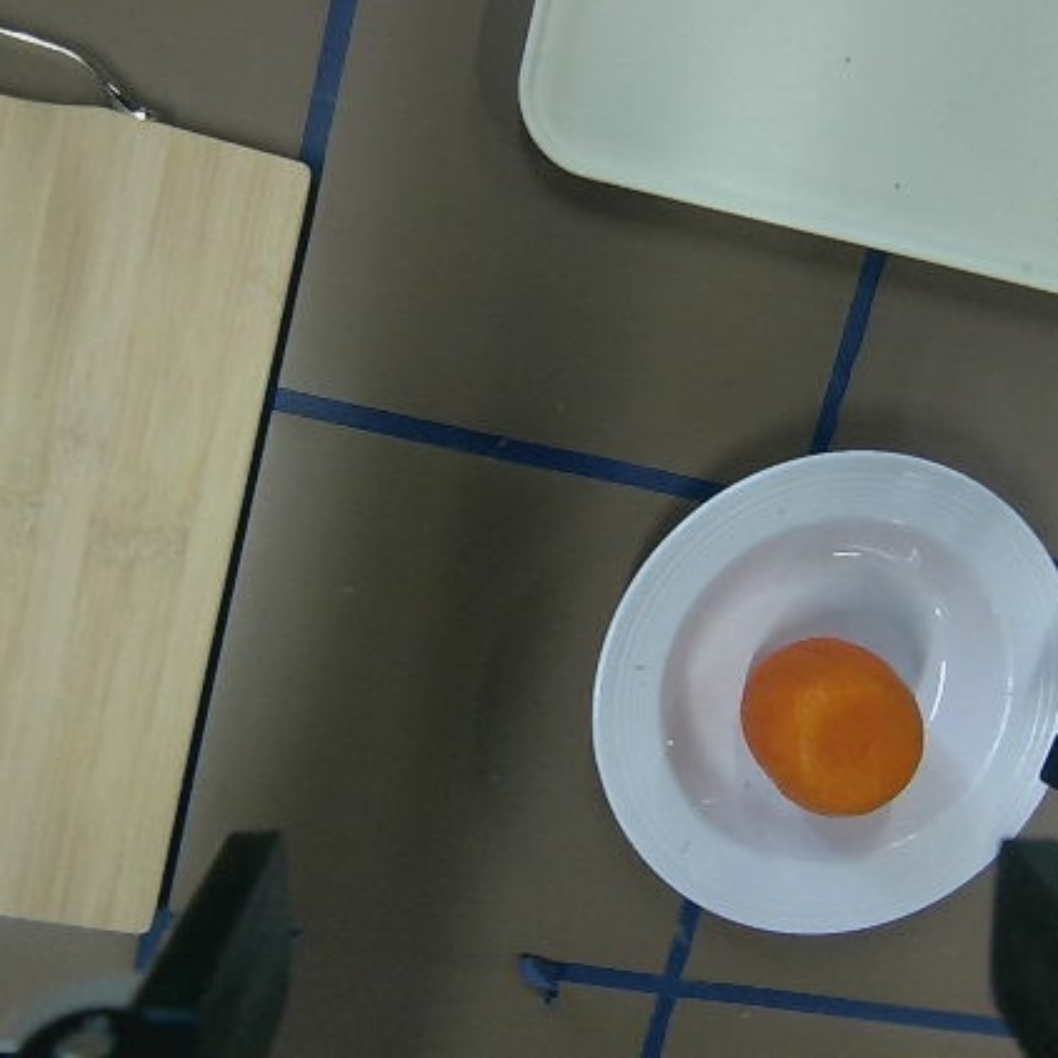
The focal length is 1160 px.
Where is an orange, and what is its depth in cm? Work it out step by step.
Location: (829, 714)
Edges: (775, 653), (892, 799)
Size in pixels = √((892 − 775)² + (799 − 653)²) = 187 px
Actual size ≈ 7.5 cm
Depth = focal length × actual size ÷ size in pixels = 1160 × 7.5 ÷ 187 = 46.5 cm
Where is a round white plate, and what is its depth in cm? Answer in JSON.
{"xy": [886, 551], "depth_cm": 51.8}
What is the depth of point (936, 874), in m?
0.54
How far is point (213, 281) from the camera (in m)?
0.46
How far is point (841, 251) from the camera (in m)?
0.51
